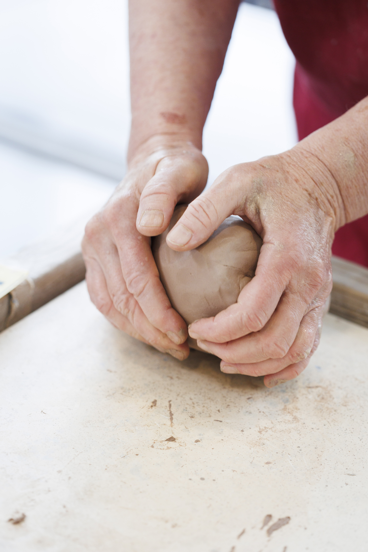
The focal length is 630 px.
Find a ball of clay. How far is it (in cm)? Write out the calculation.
Location: (208, 269)
Opposite edges: (170, 299), (254, 230)
Size in the image = √((254 − 170)² + (299 − 230)²) = 109 px
Actual size ≈ 7.2 cm
Distance from the camera = focal length × actual size / size in the image = 630 × 7.2 / 109 = 41.6 cm
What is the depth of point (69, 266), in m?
0.54
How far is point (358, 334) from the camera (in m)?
0.50
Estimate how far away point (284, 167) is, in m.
0.41
